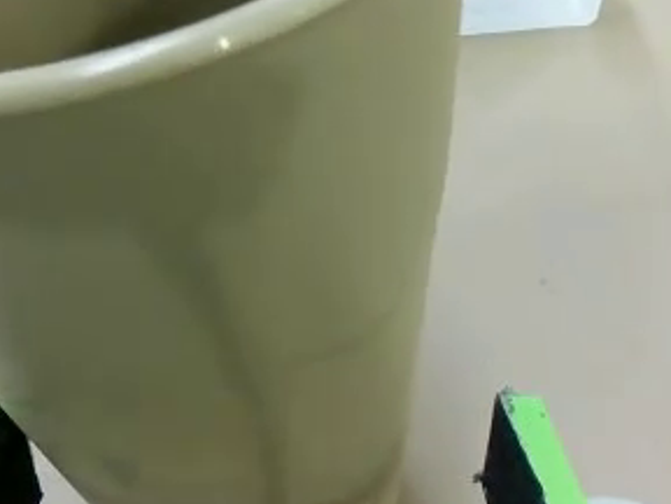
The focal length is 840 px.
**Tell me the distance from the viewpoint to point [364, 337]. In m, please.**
about 0.108 m

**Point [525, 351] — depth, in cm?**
about 22.6 cm

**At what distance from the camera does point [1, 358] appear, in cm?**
about 9.3 cm

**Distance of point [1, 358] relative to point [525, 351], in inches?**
about 6.3 in

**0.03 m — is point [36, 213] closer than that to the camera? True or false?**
false

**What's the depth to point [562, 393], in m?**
about 0.216 m

